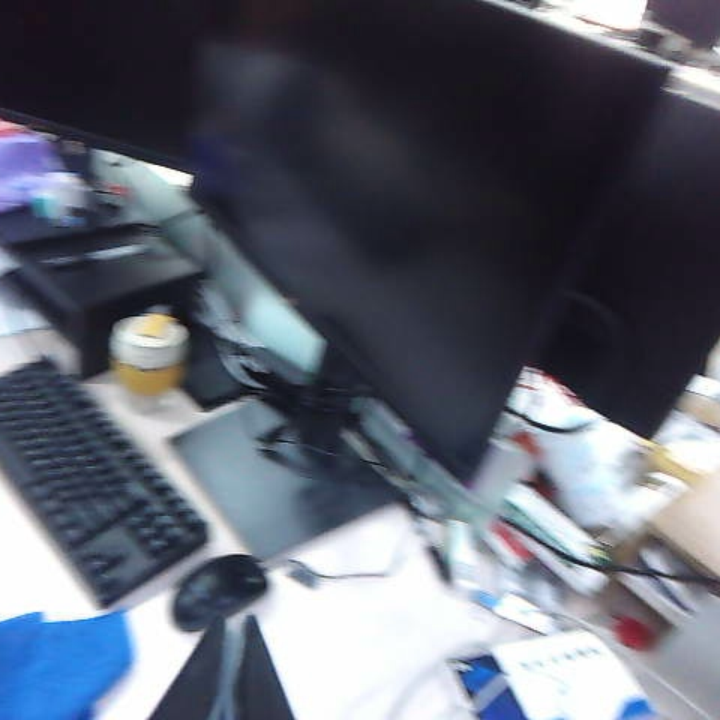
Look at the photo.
1. If the bright blue rag started tipping sideways toward the black mouse, which side of the bright blue rag, right or left as the camera sees it, would need a brace?
right
2. Would the claim 'the black mouse sits to the left of the bright blue rag from the camera's view' be a mistake?
yes
3. Should the robot plan a narrower path for the black mouse than for the black keyboard at (119,521)?
yes
4. Which direction, right or left, would you tug the black keyboard at (119,521) to get it nearer the middle of the image?
right
5. Does the right side of the frame lie nearer to the black keyboard at (119,521) than the left side does?
no
6. Would a computed width ratio of the black keyboard at (119,521) over the black mouse above one be a mistake?
no
